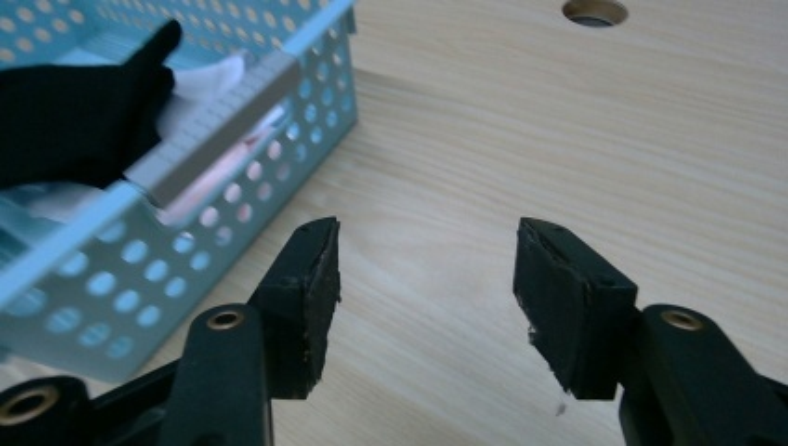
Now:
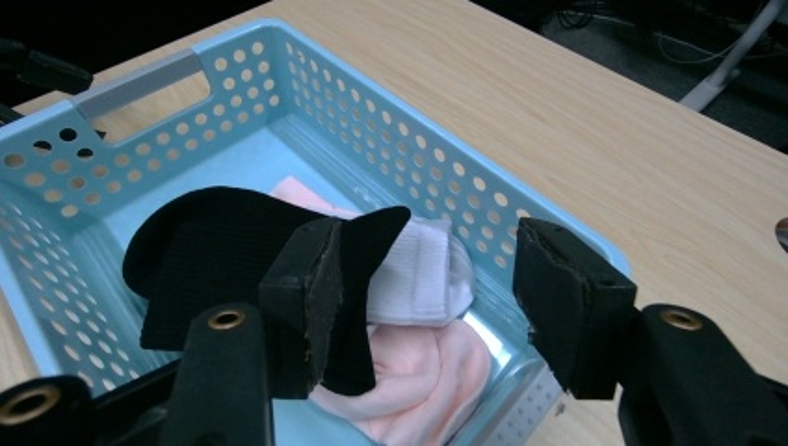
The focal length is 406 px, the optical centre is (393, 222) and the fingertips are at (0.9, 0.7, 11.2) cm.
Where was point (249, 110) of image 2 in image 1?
[48, 27]
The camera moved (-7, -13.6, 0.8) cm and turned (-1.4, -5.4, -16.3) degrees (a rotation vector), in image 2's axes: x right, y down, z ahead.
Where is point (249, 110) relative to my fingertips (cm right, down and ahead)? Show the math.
Match in image 1: (48, 27)
Lens distortion: small
Without the rotation = (48, 27) rotated by (1.4, 5.4, 16.3) degrees = (169, -52)
Disparity in y = -52 - 110 = -162 px
Pixels from centre = -52 - 222 = -274 px
Depth = (focal length * move down - pixels from centre * move ahead) / disparity = (406 * (-13.6) - (-274) * 0.8) / (-162) = (-5521.6 - (-219.2)) / (-162) = -5302.4 / (-162) = 32.7 cm
Right of the camera = (x - centre x) * depth / focal length = (249 - 393) * 32.7 / 406 = -11.6 cm
Down from the camera = (y - centre y) * depth / focal length = (110 - 222) * 32.7 / 406 = -9.0 cm
From the fingertips = (right, down, depth) - fingertips = (-11.6, -9.0, 32.7) - (0.9, 0.7, 11.2) = (-12.5, -9.7, 21.5) cm
Between the fingers? no
